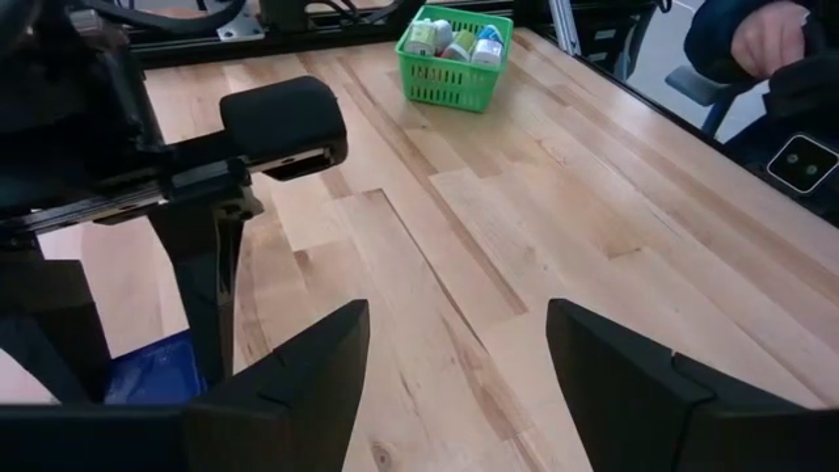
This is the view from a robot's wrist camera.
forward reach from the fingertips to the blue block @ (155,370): 3.0 cm
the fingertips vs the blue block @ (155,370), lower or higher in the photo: higher
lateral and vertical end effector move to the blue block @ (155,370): 10.7 cm left, 4.1 cm down
